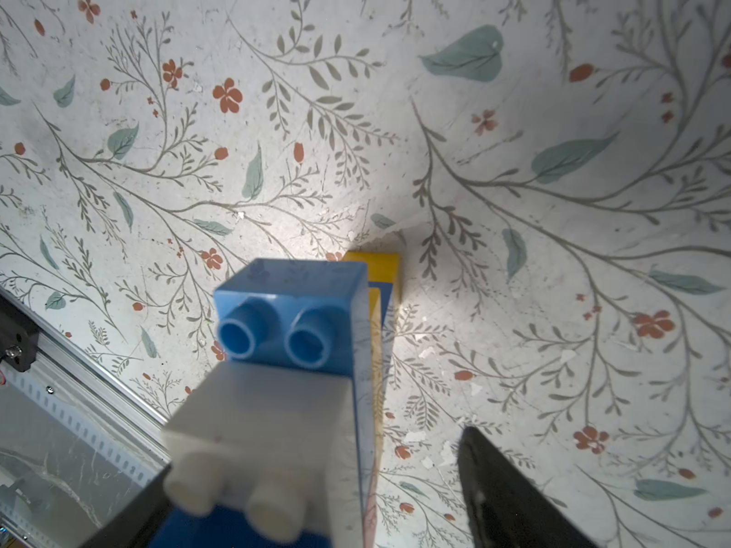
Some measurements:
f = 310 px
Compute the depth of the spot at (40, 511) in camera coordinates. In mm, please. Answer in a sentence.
That's 433 mm.
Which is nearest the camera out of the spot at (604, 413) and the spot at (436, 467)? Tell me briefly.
Closer: the spot at (604, 413)
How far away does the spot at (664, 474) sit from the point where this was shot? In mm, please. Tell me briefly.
Maybe 195 mm.
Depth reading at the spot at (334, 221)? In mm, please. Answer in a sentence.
It's about 177 mm away.
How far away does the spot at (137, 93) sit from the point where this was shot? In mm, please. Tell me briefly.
About 171 mm from the camera.
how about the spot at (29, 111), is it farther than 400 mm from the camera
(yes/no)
no
